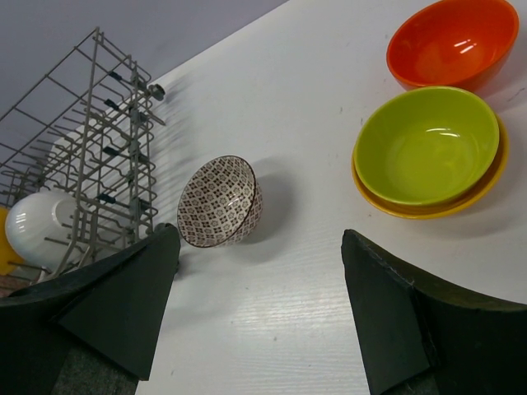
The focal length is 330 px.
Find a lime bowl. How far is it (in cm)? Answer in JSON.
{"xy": [426, 146], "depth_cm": 31.3}
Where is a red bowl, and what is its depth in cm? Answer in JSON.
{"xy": [456, 43], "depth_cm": 33.5}
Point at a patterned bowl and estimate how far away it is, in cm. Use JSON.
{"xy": [220, 203], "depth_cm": 42.8}
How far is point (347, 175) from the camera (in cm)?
37.1
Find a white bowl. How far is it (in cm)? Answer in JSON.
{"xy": [39, 216], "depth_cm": 44.9}
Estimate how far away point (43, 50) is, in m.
0.65
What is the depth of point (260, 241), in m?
0.40
